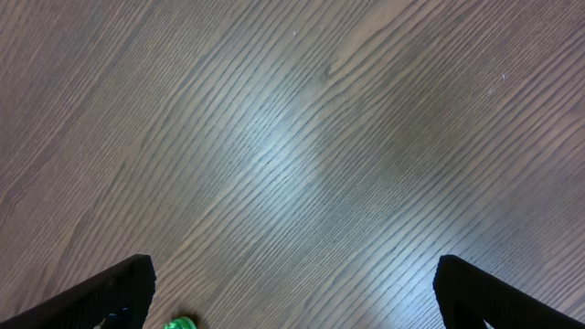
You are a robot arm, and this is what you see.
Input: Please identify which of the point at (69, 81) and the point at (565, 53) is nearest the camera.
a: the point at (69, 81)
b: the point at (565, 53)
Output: b
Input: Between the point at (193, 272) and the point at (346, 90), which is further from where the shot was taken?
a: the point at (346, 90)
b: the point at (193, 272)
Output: b
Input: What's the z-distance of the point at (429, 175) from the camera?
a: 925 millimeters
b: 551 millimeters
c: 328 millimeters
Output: c
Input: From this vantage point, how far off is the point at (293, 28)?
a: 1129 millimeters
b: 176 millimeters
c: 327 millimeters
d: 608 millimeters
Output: c
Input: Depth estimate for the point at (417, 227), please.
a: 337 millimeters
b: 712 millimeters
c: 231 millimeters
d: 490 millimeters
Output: a
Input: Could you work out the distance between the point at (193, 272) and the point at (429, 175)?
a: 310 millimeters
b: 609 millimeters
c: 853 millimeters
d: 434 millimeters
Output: a
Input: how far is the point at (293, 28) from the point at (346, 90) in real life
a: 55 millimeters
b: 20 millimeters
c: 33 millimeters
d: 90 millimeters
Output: d
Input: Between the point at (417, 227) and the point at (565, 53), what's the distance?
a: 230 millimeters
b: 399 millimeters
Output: a
